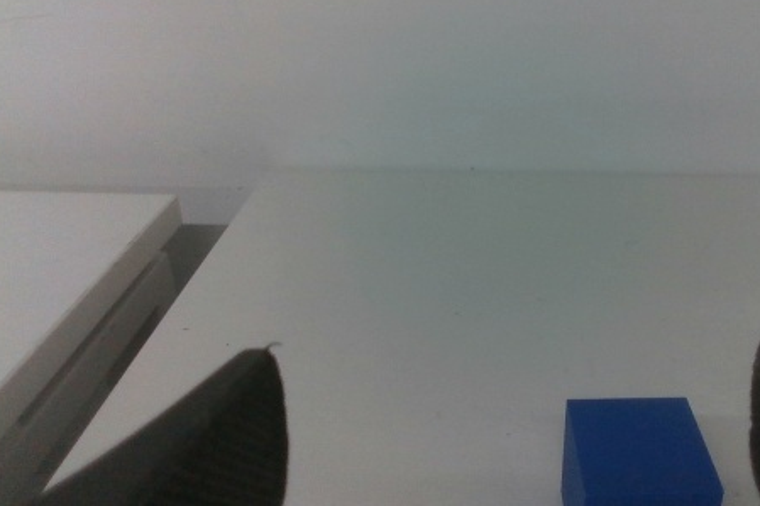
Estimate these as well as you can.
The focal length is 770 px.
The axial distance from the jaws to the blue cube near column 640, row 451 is 138 mm.
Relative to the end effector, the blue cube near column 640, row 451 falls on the right.
